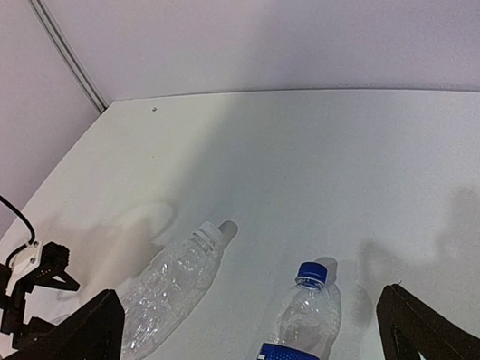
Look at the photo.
Query: How far should the end effector advance along its axis to be level with the blue label @ (274, 356)?
Result: 65 millimetres.
Query: The distance from the gripper fingertips to the blue cap @ (311, 270) is what?
Result: 220 millimetres.
Query: Exercise: find the lateral displacement from the fingertips to the blue label @ (274, 356).
Result: Right 23 millimetres.
Query: how about the blue label @ (274, 356), up or down from the gripper axis in the gripper cam?
Result: Down.
